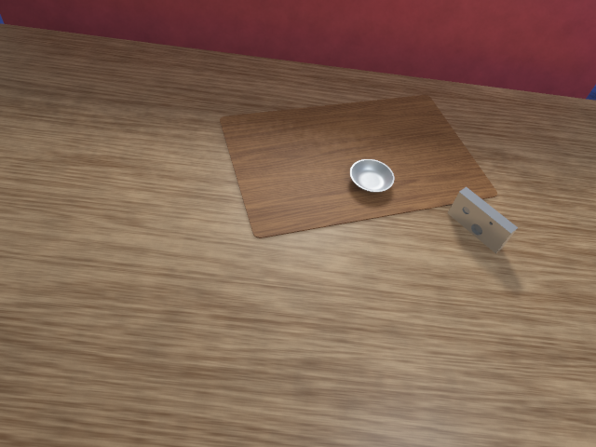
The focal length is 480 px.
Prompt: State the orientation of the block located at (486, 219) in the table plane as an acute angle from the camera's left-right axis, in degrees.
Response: 51

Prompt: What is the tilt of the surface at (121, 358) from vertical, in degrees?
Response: 90

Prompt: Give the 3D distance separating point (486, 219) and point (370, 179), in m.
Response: 0.252

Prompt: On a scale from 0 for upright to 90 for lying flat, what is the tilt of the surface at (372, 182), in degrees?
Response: 90

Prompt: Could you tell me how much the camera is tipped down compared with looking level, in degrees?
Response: 51

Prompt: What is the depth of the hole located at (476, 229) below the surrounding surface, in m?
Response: 0.010

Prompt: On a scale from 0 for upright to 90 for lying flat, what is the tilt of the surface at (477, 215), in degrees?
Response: 0

